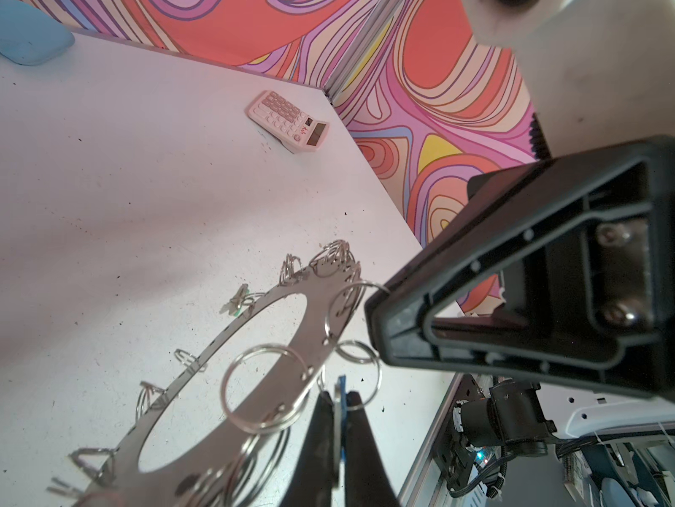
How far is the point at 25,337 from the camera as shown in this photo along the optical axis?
0.224 meters

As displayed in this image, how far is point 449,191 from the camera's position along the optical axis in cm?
71.0

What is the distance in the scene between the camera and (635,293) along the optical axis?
7.7 cm

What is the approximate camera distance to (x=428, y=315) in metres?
0.077

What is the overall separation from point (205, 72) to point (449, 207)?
1.964 ft

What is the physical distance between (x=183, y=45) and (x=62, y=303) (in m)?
0.476

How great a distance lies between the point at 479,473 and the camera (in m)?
0.429

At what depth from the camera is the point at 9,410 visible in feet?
0.669

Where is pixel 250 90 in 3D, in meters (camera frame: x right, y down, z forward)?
(-0.175, -0.308, 0.566)

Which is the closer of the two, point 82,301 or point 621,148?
point 621,148

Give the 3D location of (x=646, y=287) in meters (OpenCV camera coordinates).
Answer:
(0.081, 0.008, 0.074)

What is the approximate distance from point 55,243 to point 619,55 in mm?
392

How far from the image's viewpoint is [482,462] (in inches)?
18.28

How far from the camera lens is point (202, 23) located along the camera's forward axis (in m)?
0.497

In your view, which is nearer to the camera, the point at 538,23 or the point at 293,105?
the point at 538,23

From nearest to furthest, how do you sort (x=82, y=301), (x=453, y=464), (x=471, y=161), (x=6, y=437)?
(x=6, y=437) < (x=82, y=301) < (x=453, y=464) < (x=471, y=161)

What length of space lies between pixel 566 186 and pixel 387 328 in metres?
0.059

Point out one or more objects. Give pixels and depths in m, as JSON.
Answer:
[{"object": "blue tag", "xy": [339, 389], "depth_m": 0.096}]
